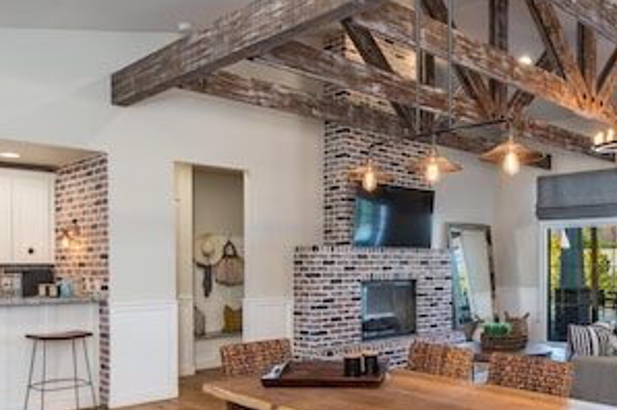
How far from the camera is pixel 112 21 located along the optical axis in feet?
18.6

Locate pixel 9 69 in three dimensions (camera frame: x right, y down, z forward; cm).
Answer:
(-232, -104, 558)

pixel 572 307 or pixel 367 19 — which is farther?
pixel 572 307

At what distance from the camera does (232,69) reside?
692 cm

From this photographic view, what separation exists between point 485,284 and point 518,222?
1122 millimetres

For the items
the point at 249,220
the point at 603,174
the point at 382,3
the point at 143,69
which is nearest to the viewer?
the point at 382,3

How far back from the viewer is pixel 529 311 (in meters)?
9.12

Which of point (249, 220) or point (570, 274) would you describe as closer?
point (249, 220)

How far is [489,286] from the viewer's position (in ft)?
30.5

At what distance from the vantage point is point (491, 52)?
4929 millimetres

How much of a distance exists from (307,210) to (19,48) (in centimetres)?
314

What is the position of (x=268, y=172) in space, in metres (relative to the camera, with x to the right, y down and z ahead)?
(-0.39, -0.33, 7.06)

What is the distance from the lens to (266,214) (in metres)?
7.02

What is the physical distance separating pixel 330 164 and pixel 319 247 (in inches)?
41.2

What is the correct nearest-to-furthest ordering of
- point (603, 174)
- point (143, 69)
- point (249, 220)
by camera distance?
point (143, 69) < point (249, 220) < point (603, 174)

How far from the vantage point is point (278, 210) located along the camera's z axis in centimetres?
712

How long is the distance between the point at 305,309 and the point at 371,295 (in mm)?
953

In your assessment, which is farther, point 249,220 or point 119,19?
point 249,220

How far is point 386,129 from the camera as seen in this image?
7034 mm

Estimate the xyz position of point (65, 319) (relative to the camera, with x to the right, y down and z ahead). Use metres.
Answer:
(-2.11, 1.06, 5.92)

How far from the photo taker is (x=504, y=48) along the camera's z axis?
5596 millimetres

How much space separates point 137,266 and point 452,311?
4152mm

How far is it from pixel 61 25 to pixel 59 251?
2.23m
